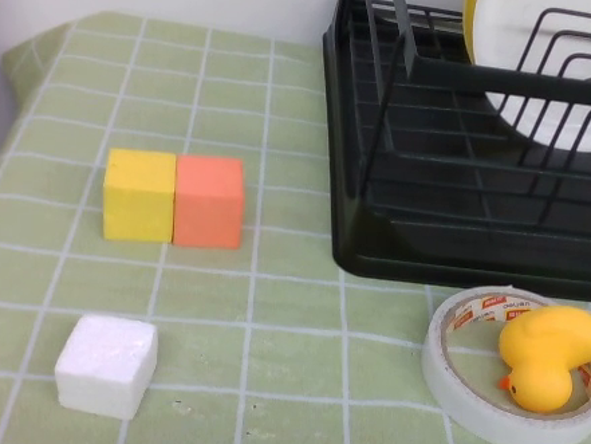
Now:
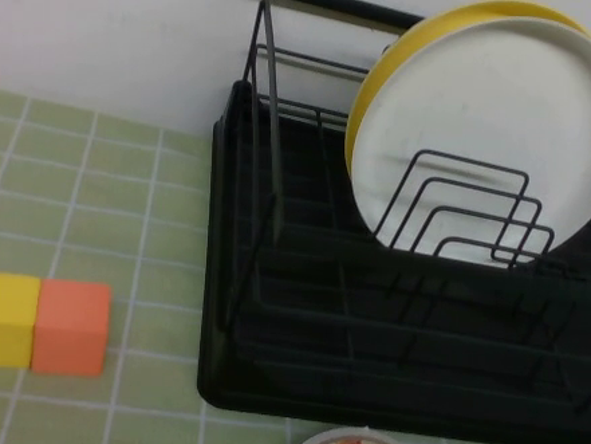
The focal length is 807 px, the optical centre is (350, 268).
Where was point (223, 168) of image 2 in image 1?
[337, 66]
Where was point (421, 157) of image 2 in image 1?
[547, 18]
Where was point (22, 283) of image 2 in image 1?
[159, 158]
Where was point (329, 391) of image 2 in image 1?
[468, 252]
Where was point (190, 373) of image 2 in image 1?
[325, 246]
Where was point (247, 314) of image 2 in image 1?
[377, 185]
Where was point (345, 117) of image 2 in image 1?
[456, 13]
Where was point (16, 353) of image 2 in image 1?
[159, 225]
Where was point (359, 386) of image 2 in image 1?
[499, 247]
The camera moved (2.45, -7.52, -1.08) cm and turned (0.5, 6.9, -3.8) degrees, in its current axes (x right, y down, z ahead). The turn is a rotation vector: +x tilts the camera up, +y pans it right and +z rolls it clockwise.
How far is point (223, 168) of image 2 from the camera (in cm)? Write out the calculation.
Same point in image 1: (337, 66)
Lens distortion: small
Corrected for the turn = (337, 66) rotated by (-0.5, -6.9, 3.8) degrees = (253, 68)
Disparity in y = 68 - 168 = -100 px
Pixels from centre = 68 - 268 = -200 px
Depth = (focal length * move down - pixels from centre * move ahead) / disparity = (807 * (-7.52) - (-200) * (-1.08)) / (-100) = (-6068.64 - 216) / (-100) = -6284.64 / (-100) = 62.8 cm
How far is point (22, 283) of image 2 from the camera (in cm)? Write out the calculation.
Same point in image 1: (159, 158)
Lens distortion: small
Corrected for the turn = (159, 158) rotated by (-0.5, -6.9, 3.8) degrees = (61, 145)
Disparity in y = 145 - 283 = -138 px
Pixels from centre = 145 - 268 = -123 px
Depth = (focal length * move down - pixels from centre * move ahead) / disparity = (807 * (-7.52) - (-123) * (-1.08)) / (-138) = (-6068.64 - 132.84) / (-138) = -6201.48 / (-138) = 44.9 cm
